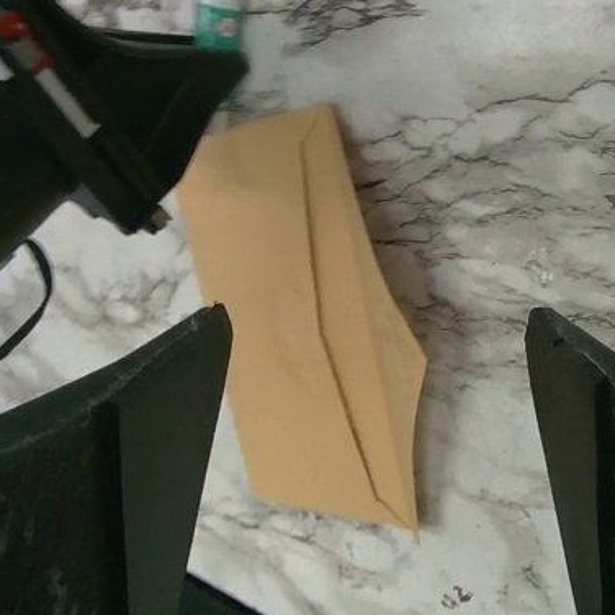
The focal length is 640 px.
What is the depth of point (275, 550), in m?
0.399
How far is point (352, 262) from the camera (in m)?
0.311
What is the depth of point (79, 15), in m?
0.363
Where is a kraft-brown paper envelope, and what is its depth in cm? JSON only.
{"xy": [327, 360], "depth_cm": 33.0}
